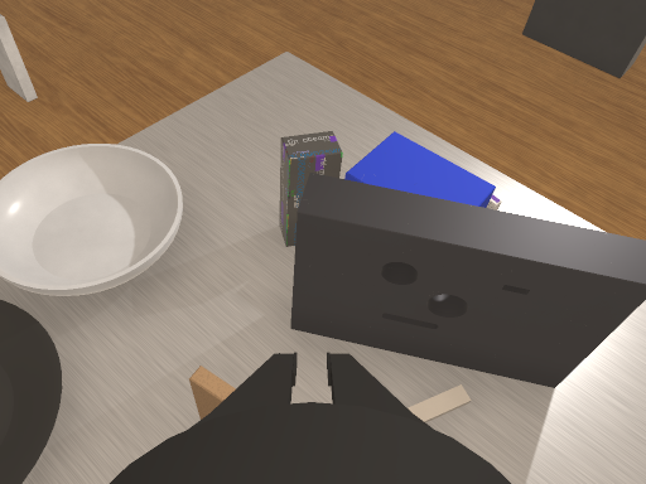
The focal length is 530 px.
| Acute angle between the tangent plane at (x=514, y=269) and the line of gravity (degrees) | 0 |
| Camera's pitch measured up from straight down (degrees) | 39 |
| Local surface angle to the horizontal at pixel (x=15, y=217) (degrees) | 39 |
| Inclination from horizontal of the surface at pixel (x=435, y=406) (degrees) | 1 |
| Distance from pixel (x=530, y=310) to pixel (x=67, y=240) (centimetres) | 34.3 |
